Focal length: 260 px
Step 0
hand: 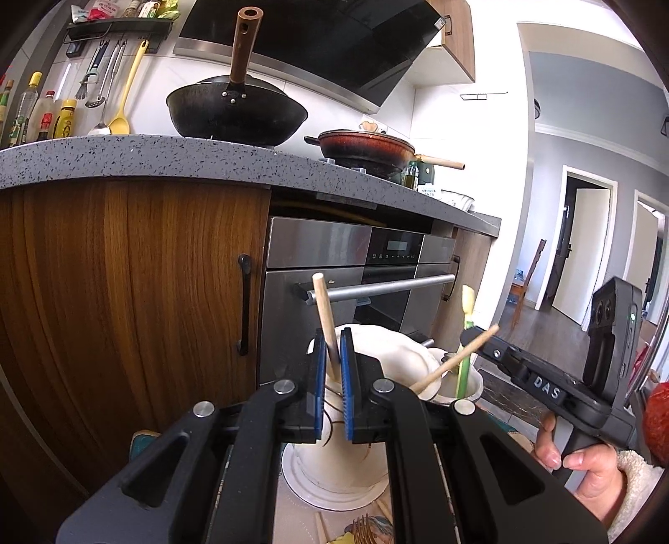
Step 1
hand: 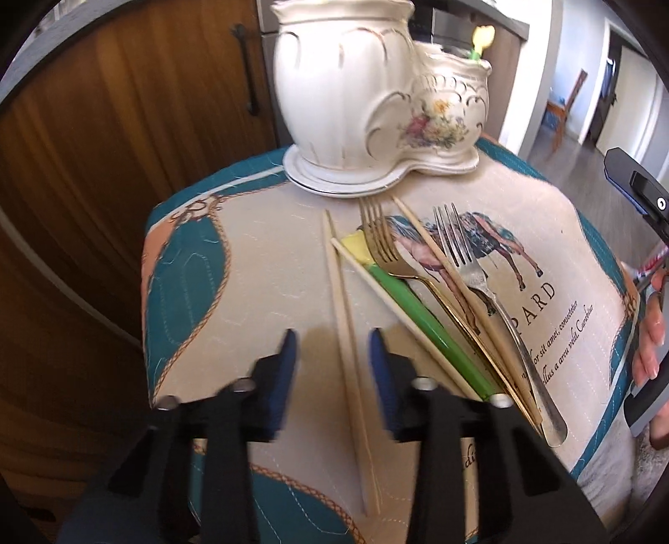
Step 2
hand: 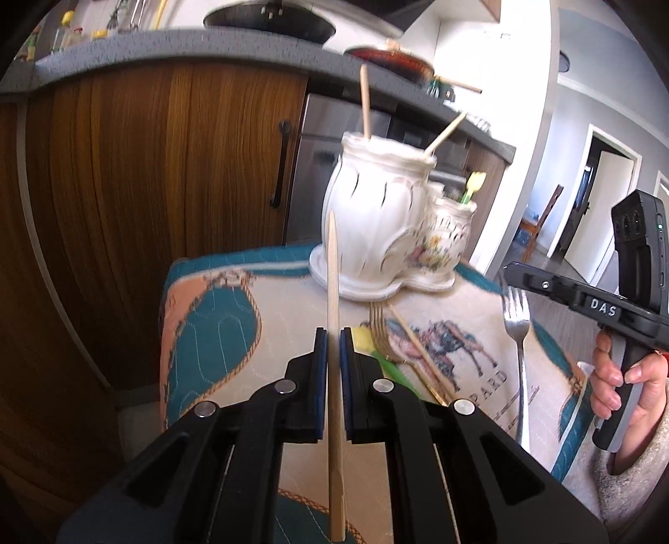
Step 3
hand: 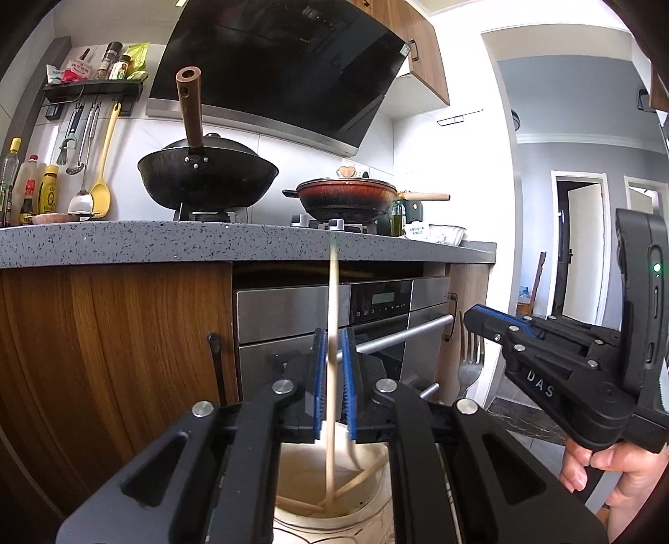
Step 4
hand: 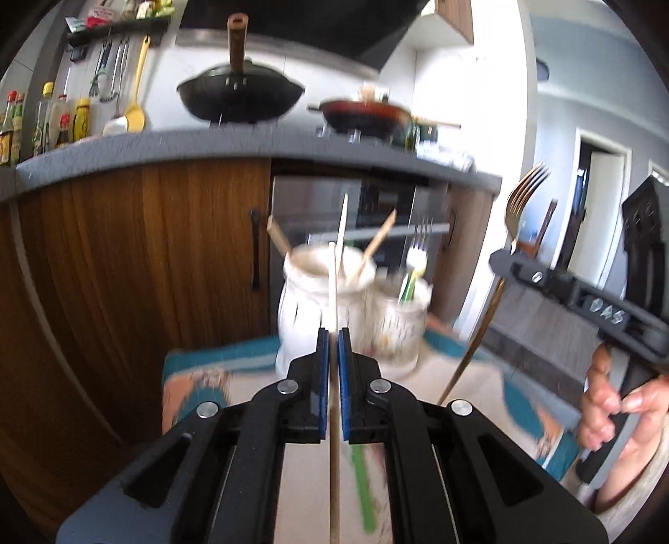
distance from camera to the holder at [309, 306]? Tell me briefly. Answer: Estimated at 0.216 m.
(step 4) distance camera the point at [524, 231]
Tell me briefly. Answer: Maybe 2.685 m.
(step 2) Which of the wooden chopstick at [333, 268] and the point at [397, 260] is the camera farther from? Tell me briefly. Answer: The point at [397, 260] sits farther back.
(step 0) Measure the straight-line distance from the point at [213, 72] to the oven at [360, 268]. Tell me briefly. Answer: Looks like 0.810 m.
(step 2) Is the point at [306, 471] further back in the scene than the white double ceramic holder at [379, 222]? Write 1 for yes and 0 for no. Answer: 0
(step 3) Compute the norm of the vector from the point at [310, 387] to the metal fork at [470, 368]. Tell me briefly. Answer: That's roughly 0.154 m.
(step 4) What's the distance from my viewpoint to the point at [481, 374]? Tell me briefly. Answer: Around 0.314 m.
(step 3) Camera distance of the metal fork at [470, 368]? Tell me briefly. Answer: Roughly 0.174 m.
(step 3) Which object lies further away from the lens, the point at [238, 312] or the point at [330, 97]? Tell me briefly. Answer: Looks like the point at [330, 97].
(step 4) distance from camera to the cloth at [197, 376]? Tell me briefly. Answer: It's about 0.261 m away.
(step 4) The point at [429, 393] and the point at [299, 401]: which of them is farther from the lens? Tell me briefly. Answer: The point at [429, 393] is further.
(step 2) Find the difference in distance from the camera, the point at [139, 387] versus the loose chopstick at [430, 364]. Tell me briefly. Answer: 0.255 m behind.
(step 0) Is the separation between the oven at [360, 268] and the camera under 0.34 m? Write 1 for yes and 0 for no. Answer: 0
